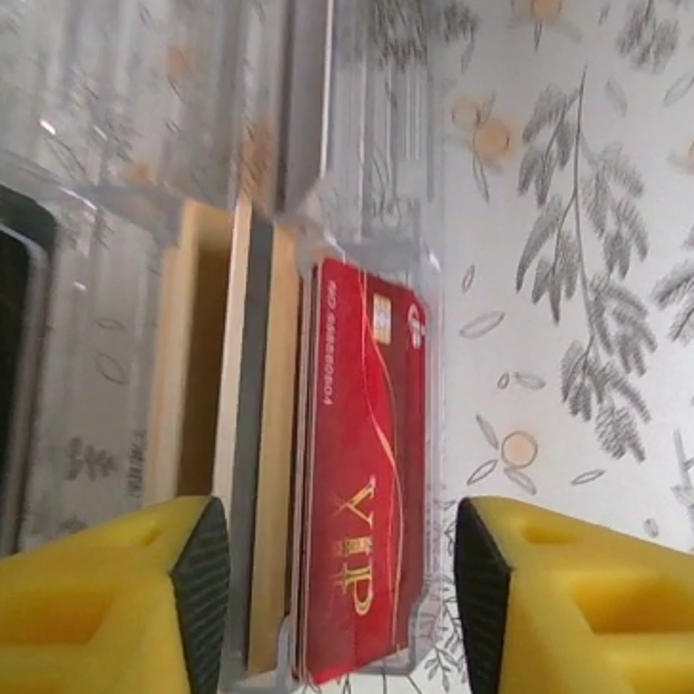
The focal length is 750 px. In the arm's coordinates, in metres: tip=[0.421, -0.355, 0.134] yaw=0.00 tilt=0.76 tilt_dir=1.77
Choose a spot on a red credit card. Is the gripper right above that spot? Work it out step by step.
Red credit card: at (370, 450)
Where the gripper would land: (409, 508)
Error right in the image ~ -0.007 m
Error up in the image ~ 0.013 m
Image right, in the arm's axes = (cos(yaw), sin(yaw)) = (cos(0.00), sin(0.00)) = (1.000, 0.000)
Image up, in the arm's axes = (-sin(yaw), cos(yaw)) = (0.000, 1.000)
Move = error right * image right + error up * image up = -0.007 * (1.000, 0.000) + 0.013 * (0.000, 1.000) = (-0.007, 0.013) m
Target = tip + move = (0.421, -0.355) + (-0.007, 0.013) = (0.414, -0.342) m
Length of the move = sqrt((-0.007)**2 + 0.013**2) = 0.015 m
Lined up (within 0.02 m)? 0.015 < 0.02, so yes
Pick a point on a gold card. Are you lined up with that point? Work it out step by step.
Gold card: at (203, 355)
Where the gripper would land: (409, 508)
Error right in the image ~ -0.036 m
Error up in the image ~ 0.032 m
Image right, in the arm's axes = (cos(yaw), sin(yaw)) = (cos(0.00), sin(0.00)) = (1.000, 0.000)
Image up, in the arm's axes = (-sin(yaw), cos(yaw)) = (0.000, 1.000)
Move = error right * image right + error up * image up = -0.036 * (1.000, 0.000) + 0.032 * (0.000, 1.000) = (-0.036, 0.032) m
Target = tip + move = (0.421, -0.355) + (-0.036, 0.032) = (0.385, -0.323) m
Length of the move = sqrt((-0.036)**2 + 0.032**2) = 0.048 m
Lined up (within 0.02 m)? 0.048 >= 0.02, so no
